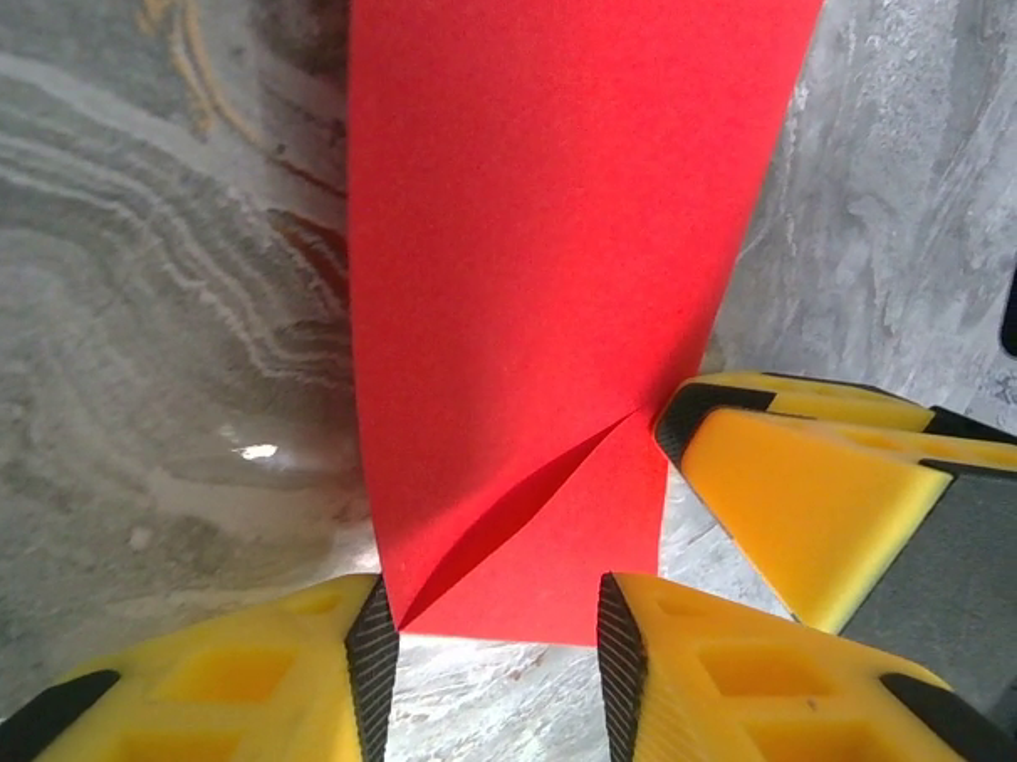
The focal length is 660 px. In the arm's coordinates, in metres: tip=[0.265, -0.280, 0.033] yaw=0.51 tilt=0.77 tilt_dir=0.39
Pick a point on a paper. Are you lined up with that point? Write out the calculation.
Paper: at (549, 242)
Going straight down, the gripper lands at: (416, 538)
Error right in the picture: about 0.025 m
Error up in the picture: about 0.043 m
Picture right, in the arm's axes = (cos(yaw), sin(yaw)) = (cos(0.51), sin(0.51)) = (0.873, 0.488)
Picture up, in the arm's axes = (-sin(yaw), cos(yaw)) = (-0.488, 0.873)
Move = error right * picture right + error up * picture up = 0.025 * (0.873, 0.488) + 0.043 * (-0.488, 0.873) = (0.001, 0.050) m
Goal = tip + move = (0.265, -0.280) + (0.001, 0.050) = (0.266, -0.230) m
Distance to move = sqrt(0.001^2 + 0.050^2) = 0.050 m
Lined up (within 0.02 m)? 0.050 >= 0.02, so no
